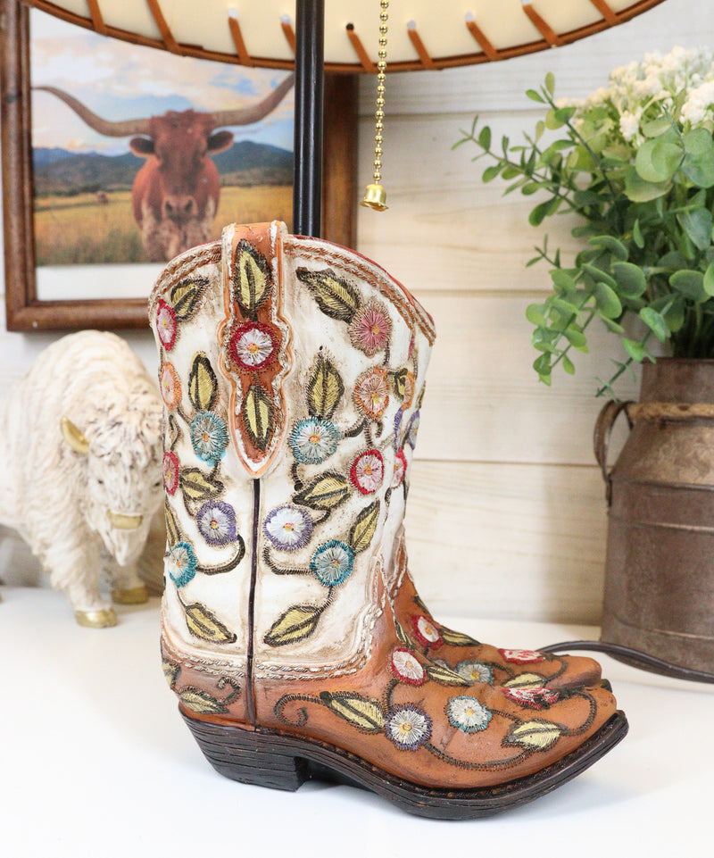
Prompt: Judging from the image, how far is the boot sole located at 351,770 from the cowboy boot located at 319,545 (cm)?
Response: 9.1 cm

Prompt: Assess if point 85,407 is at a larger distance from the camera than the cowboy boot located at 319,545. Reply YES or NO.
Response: YES

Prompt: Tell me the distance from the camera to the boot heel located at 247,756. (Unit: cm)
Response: 48.7 cm

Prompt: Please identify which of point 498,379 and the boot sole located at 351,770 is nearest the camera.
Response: the boot sole located at 351,770

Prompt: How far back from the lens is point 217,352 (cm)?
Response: 47.3 cm

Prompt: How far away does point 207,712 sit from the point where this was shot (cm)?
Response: 48.4 cm

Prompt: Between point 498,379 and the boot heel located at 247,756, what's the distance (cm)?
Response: 31.1 cm

